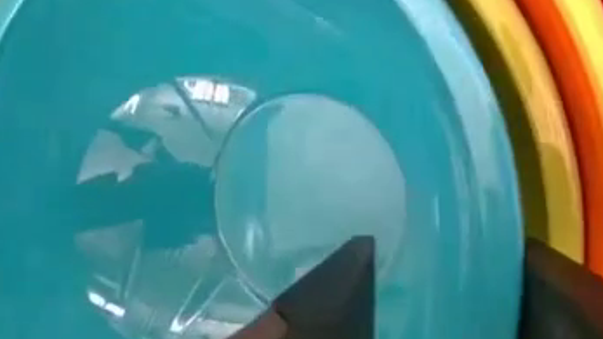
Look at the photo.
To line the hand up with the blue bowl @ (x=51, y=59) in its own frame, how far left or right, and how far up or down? Move 9 cm left and 3 cm up.
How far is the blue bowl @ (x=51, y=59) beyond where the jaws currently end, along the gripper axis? Looks like 3 cm.
